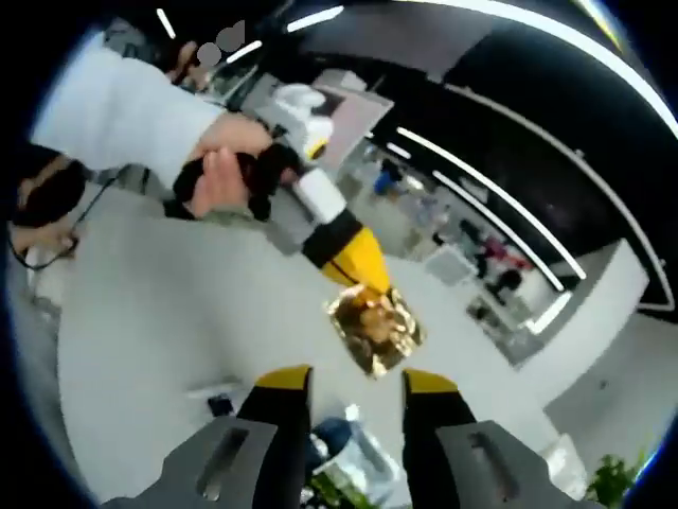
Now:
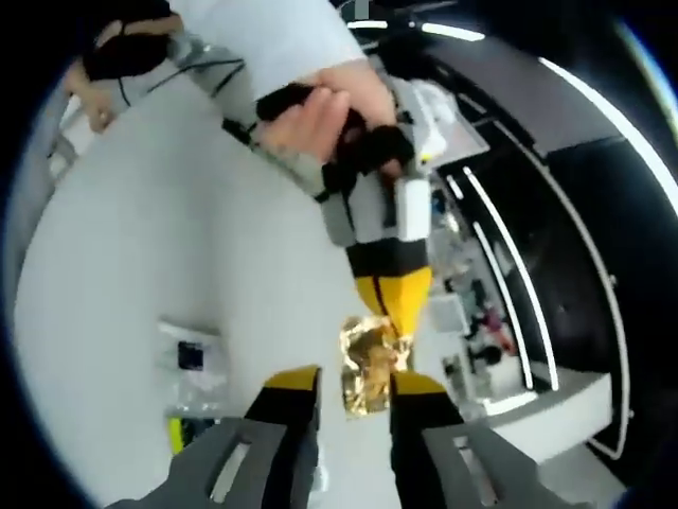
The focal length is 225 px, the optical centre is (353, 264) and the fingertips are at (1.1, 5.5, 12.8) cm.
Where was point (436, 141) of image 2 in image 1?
[319, 131]
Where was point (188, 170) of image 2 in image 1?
[154, 262]
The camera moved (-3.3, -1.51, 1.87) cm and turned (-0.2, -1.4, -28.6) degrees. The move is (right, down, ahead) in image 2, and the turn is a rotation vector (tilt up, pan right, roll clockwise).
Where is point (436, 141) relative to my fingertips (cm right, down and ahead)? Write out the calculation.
Match in image 1: (319, 131)
Lens distortion: too large to triangulate
Depth ≈ 13.8 cm
Right of the camera ≈ 6.1 cm
Down from the camera ≈ -8.9 cm
From the fingertips = (right, down, depth) - fingertips = (6.1, -8.9, 13.8) - (1.1, 5.5, 12.8) = (5.0, -14.4, 1.0) cm
Between the fingers? no
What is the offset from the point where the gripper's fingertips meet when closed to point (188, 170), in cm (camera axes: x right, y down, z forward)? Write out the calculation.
Match in image 1: (154, 262)
Lens distortion: too large to triangulate
Depth ≈ 17.5 cm
Right of the camera ≈ -17.5 cm
Down from the camera ≈ -10.0 cm
From the fingertips = (right, down, depth) - fingertips = (-17.5, -10.0, 17.5) - (1.1, 5.5, 12.8) = (-18.6, -15.5, 4.7) cm
Between the fingers? no
